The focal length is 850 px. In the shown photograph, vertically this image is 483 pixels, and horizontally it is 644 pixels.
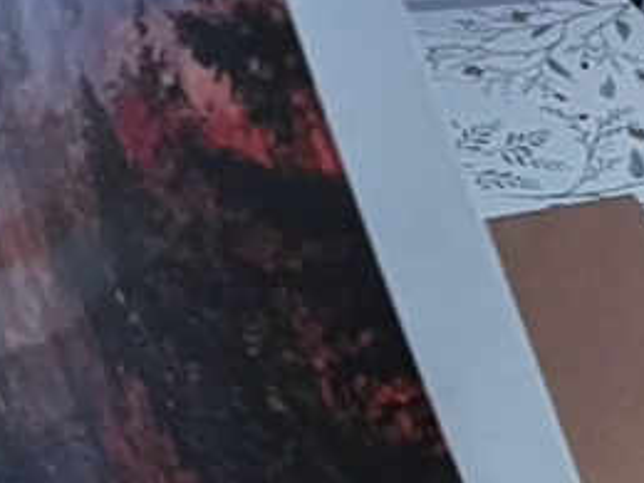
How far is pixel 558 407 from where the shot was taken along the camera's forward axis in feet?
1.359

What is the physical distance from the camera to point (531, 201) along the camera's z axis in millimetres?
509

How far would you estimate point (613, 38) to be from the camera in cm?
64.4

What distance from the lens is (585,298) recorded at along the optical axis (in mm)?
463

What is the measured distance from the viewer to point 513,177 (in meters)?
0.521

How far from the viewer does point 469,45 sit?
0.611 m
